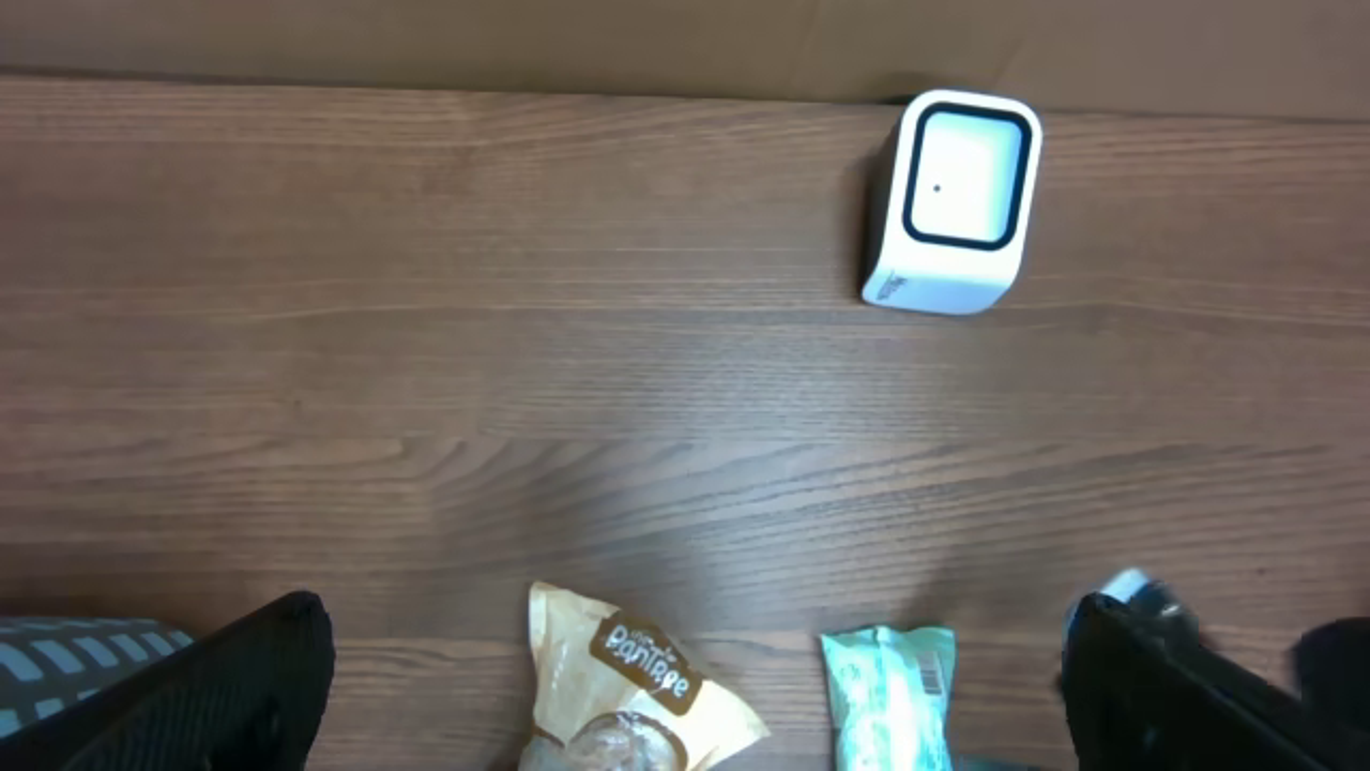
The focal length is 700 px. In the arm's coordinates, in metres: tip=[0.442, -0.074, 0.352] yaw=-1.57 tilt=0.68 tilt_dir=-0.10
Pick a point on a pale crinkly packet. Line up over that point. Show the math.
Pale crinkly packet: at (634, 714)
Spot straight below the gripper: (635, 563)
Gap right in the picture ≈ 0.001 m
Gap up in the picture ≈ -0.080 m
Picture right, in the arm's axes = (cos(yaw), sin(yaw)) = (cos(-1.57), sin(-1.57)) = (0.001, -1.000)
Picture up, in the arm's axes = (-sin(yaw), cos(yaw)) = (1.000, 0.001)
Move = gap right * picture right + gap up * picture up = 0.001 * (0.001, -1.000) + (-0.080) * (1.000, 0.001) = (-0.080, -0.001) m
Goal = tip + move = (0.442, -0.074) + (-0.080, -0.001) = (0.362, -0.075) m
Distance to move = sqrt((-0.080)^2 + (-0.001)^2) = 0.080 m
Lined up already (within 0.02 m)? 0.080 >= 0.02, so no
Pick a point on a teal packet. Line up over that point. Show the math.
Teal packet: at (891, 667)
Spot straight below the gripper: (635, 563)
Gap right in the picture ≈ 0.157 m
Gap up in the picture ≈ -0.059 m
Picture right, in the arm's axes = (cos(yaw), sin(yaw)) = (cos(-1.57), sin(-1.57)) = (0.001, -1.000)
Picture up, in the arm's axes = (-sin(yaw), cos(yaw)) = (1.000, 0.001)
Move = gap right * picture right + gap up * picture up = 0.157 * (0.001, -1.000) + (-0.059) * (1.000, 0.001) = (-0.059, -0.157) m
Goal = tip + move = (0.442, -0.074) + (-0.059, -0.157) = (0.383, -0.231) m
Distance to move = sqrt((-0.059)^2 + (-0.157)^2) = 0.168 m
Lined up already (within 0.02 m)? 0.168 >= 0.02, so no
